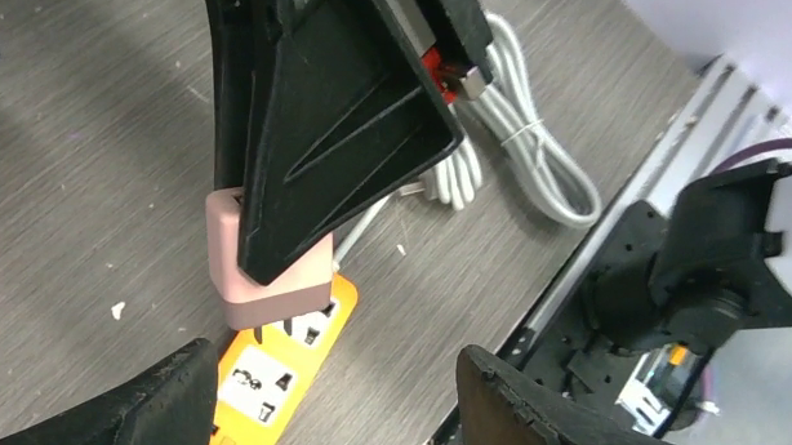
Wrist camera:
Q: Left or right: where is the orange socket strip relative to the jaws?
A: Confirmed: left.
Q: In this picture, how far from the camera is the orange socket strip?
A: Depth: 306 mm.
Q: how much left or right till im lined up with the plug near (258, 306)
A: Roughly 27 mm to the left for the plug near (258, 306).
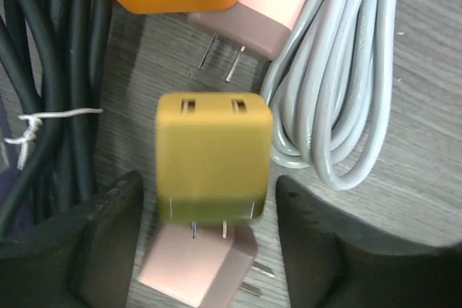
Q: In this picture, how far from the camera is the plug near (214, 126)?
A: Depth: 111 mm.
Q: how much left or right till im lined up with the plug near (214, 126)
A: Roughly 3 mm to the right for the plug near (214, 126).
